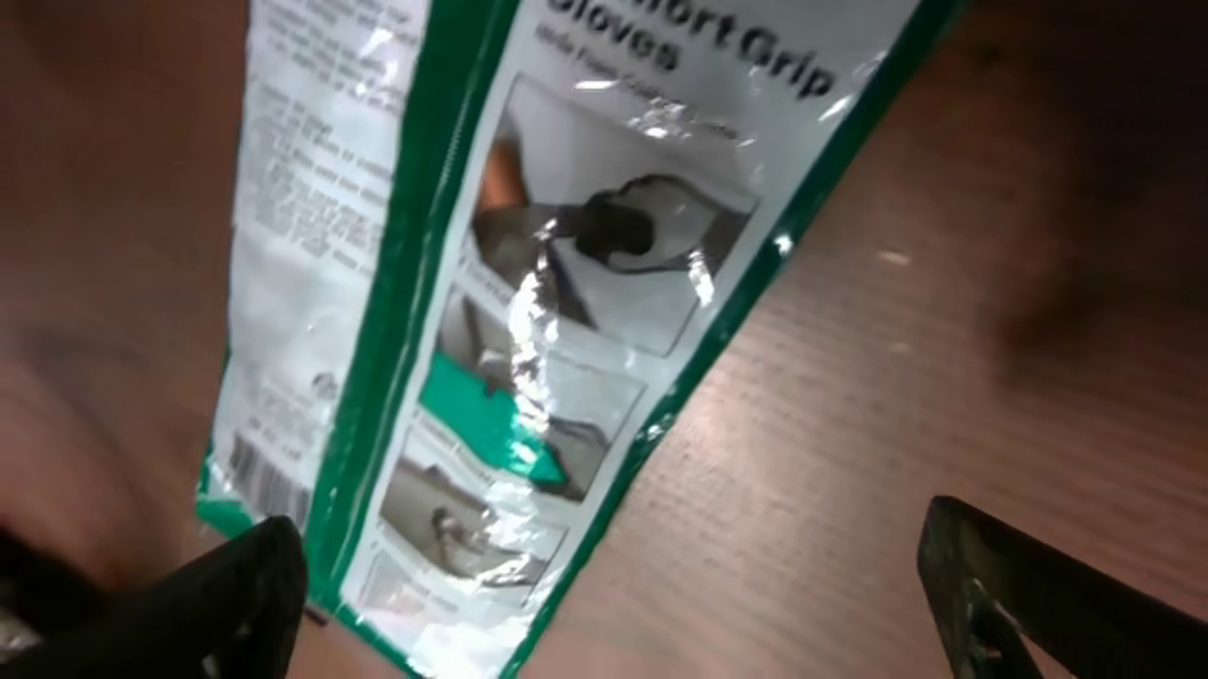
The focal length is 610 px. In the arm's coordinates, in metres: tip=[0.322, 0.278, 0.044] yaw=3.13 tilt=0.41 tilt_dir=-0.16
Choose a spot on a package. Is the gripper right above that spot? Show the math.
Package: pixel (510, 283)
Spot straight below the gripper: (695, 408)
Offset right in the picture: about -0.037 m
Offset up in the picture: about 0.031 m
Picture right, in the arm's axes = (cos(yaw), sin(yaw)) = (cos(3.13), sin(3.13)) = (-1.000, 0.012)
Picture up, in the arm's axes = (-sin(yaw), cos(yaw)) = (-0.012, -1.000)
Move = offset right * picture right + offset up * picture up = -0.037 * (-1.000, 0.012) + 0.031 * (-0.012, -1.000) = (0.037, -0.031) m
Target = tip + move = (0.322, 0.278) + (0.037, -0.031) = (0.359, 0.247) m
Length of the move = sqrt(0.037^2 + (-0.031)^2) = 0.048 m
Lined up (within 0.02 m)? 0.048 >= 0.02, so no
